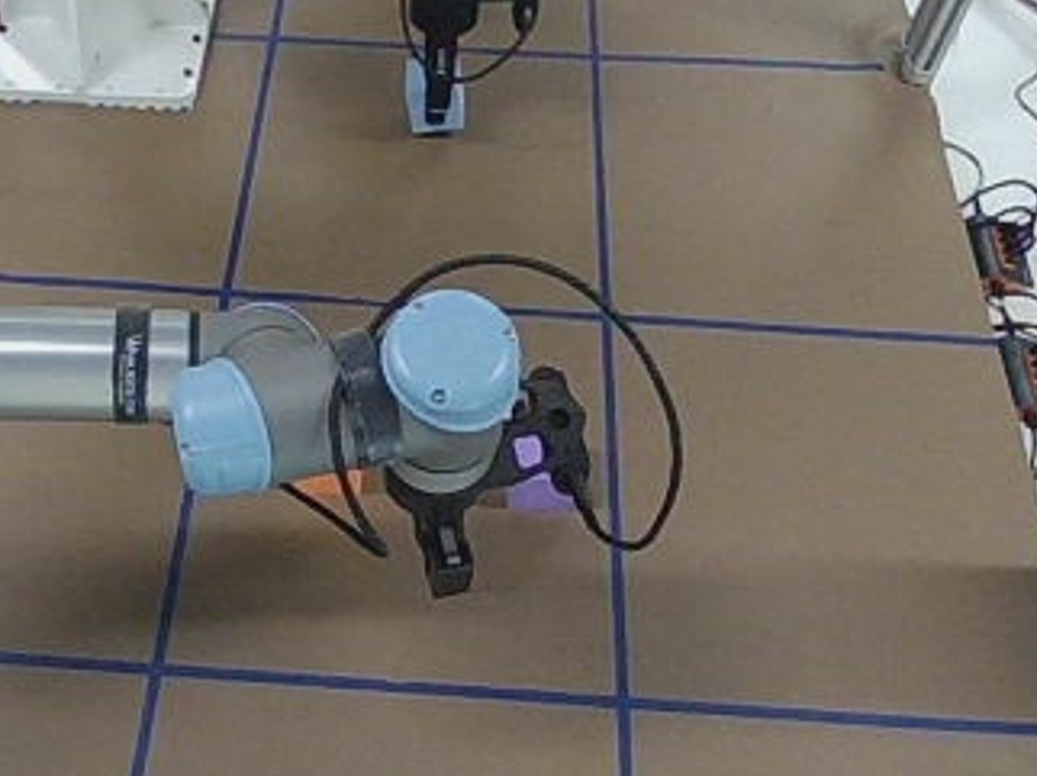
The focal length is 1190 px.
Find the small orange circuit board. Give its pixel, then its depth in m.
(1003, 249), 1.377 m
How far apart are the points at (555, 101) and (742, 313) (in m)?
0.356
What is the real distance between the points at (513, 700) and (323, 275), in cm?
48.6
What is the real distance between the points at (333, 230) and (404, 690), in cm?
51.4
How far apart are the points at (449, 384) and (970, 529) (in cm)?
70.0
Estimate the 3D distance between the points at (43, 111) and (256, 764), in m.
0.804
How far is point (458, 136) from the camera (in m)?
1.367
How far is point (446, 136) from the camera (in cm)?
136.1
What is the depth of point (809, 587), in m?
1.063
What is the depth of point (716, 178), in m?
1.349
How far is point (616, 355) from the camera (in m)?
1.209
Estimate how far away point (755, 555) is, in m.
1.082
